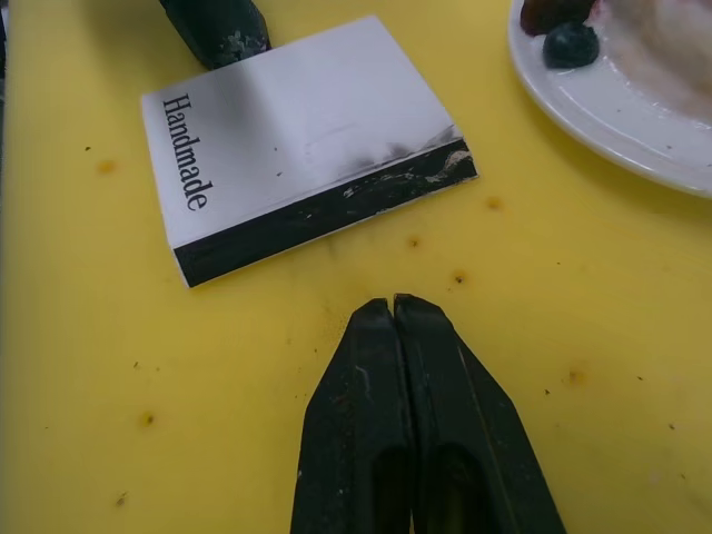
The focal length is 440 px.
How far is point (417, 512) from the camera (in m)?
0.063
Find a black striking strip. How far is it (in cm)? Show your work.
Pixel: (323, 214)
Edge pixels: (182, 268), (471, 156)
Size in the image = √((471 - 182)² + (268 - 156)²) = 310 px
Physical size ≈ 8.4 cm
Distance from the camera = focal length · physical size / size in the image = 440 · 8.4 / 310 = 11.9 cm
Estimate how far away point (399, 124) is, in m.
0.125
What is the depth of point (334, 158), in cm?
12.1
